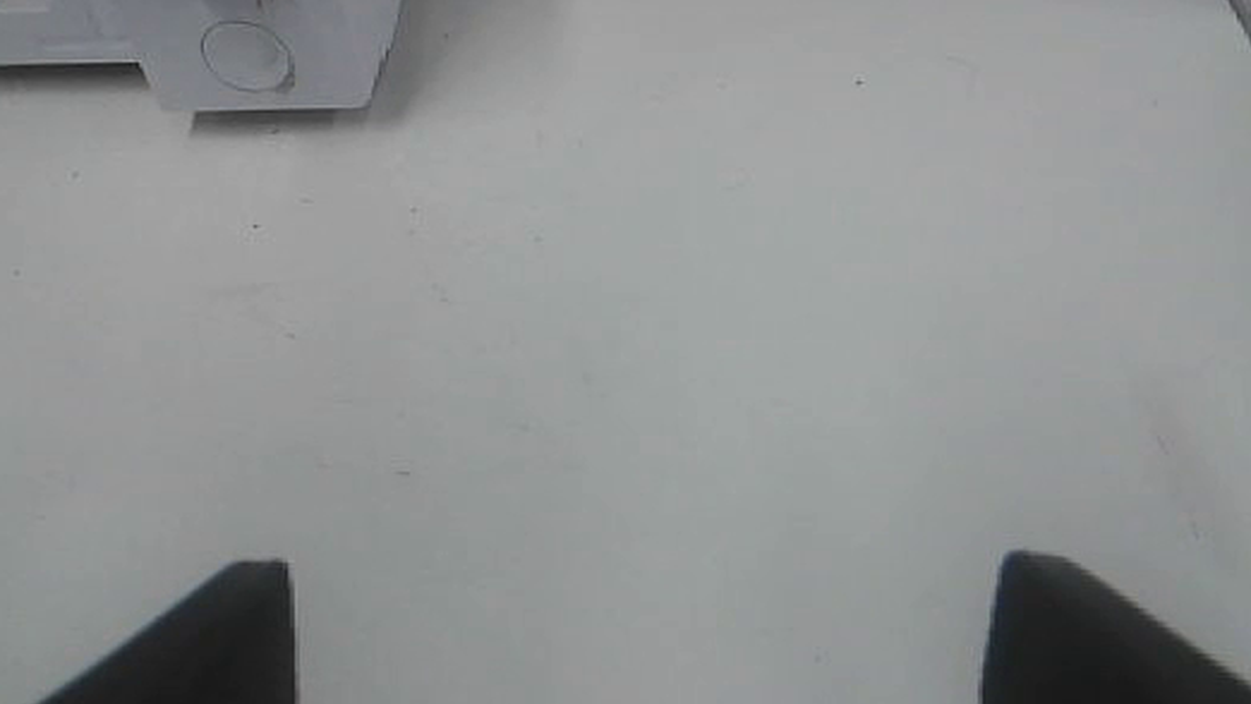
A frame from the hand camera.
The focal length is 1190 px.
Operator: How wide does the round button at column 248, row 56 measure?
Robot: 4 cm, roughly.
